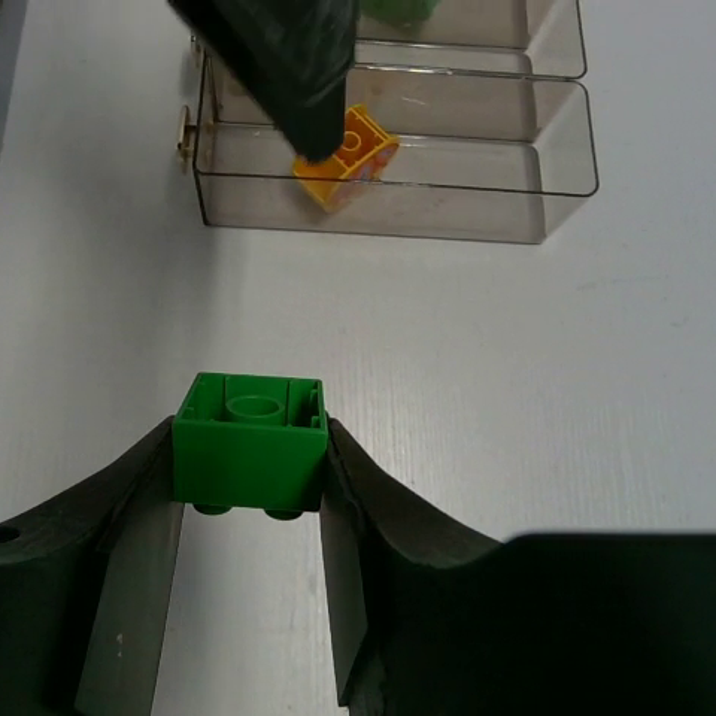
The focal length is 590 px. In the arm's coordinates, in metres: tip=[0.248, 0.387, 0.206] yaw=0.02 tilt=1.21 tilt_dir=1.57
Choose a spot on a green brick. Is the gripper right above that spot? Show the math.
Green brick: at (249, 433)
Spot straight below the gripper: (253, 431)
Offset right in the picture ≈ -0.001 m
Offset up in the picture ≈ -0.007 m
Picture right, in the arm's axes = (cos(yaw), sin(yaw)) = (cos(0.02), sin(0.02)) = (1.000, 0.020)
Picture up, in the arm's axes = (-sin(yaw), cos(yaw)) = (-0.020, 1.000)
Move = offset right · picture right + offset up · picture up = -0.001 · (1.000, 0.020) + (-0.007) · (-0.020, 1.000) = (-0.001, -0.007) m
Goal = tip + move = (0.248, 0.387) + (-0.001, -0.007) = (0.247, 0.380) m
Distance to move = √((-0.001)² + (-0.007)²) = 0.007 m
Lined up (within 0.02 m)? 0.007 < 0.02, so yes
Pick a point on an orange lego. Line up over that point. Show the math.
Orange lego: at (331, 179)
Spot straight below the gripper: (253, 431)
Offset right in the picture ≈ 0.042 m
Offset up in the picture ≈ 0.166 m
Picture right, in the arm's axes = (cos(yaw), sin(yaw)) = (cos(0.02), sin(0.02)) = (1.000, 0.020)
Picture up, in the arm's axes = (-sin(yaw), cos(yaw)) = (-0.020, 1.000)
Move = offset right · picture right + offset up · picture up = 0.042 · (1.000, 0.020) + 0.166 · (-0.020, 1.000) = (0.039, 0.167) m
Goal = tip + move = (0.248, 0.387) + (0.039, 0.167) = (0.287, 0.554) m
Distance to move = √(0.039² + 0.167²) = 0.171 m
Already lined up (within 0.02 m)? 0.171 ≥ 0.02, so no
